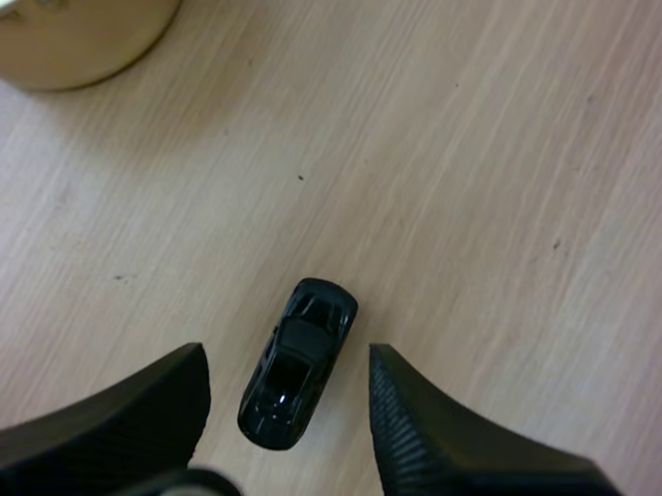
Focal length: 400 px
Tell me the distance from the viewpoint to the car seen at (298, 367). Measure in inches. 5.9 in
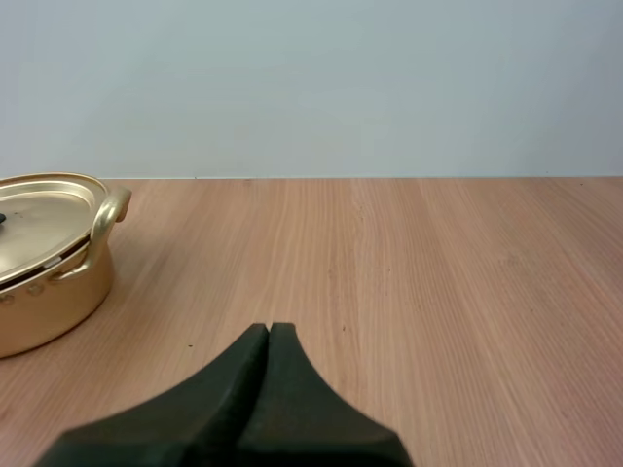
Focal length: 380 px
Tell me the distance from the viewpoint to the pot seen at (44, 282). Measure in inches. 9.8 in
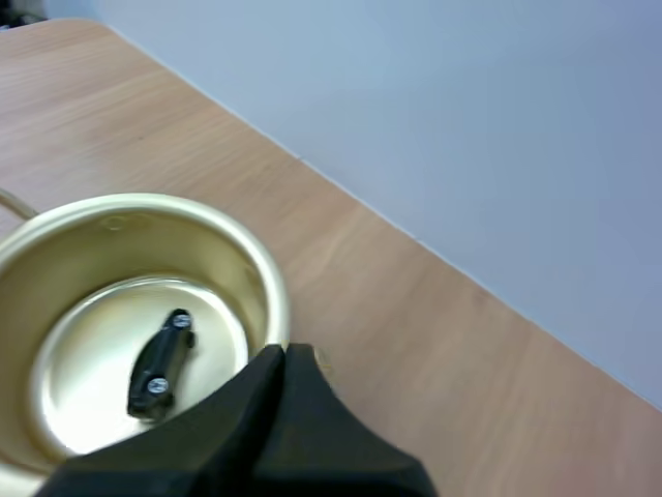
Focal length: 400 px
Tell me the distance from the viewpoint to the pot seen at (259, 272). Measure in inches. 8.7 in
